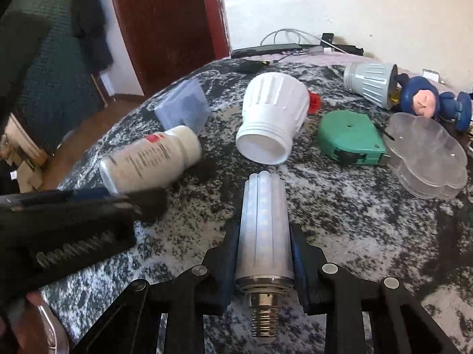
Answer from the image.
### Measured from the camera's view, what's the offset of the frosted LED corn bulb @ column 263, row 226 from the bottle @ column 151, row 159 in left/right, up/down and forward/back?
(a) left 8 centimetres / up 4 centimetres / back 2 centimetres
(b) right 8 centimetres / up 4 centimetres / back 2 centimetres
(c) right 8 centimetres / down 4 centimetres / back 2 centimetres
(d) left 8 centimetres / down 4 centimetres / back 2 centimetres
(c) right 8 centimetres / down 4 centimetres / back 2 centimetres

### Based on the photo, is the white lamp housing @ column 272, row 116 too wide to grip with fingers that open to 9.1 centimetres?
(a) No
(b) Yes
(a) No

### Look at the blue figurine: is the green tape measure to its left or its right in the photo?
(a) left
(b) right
(a) left

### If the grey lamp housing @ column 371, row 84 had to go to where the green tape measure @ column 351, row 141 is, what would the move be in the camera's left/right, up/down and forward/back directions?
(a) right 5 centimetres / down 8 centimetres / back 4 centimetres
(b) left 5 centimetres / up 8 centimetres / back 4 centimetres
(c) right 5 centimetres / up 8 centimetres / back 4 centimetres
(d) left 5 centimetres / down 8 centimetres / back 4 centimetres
(d) left 5 centimetres / down 8 centimetres / back 4 centimetres

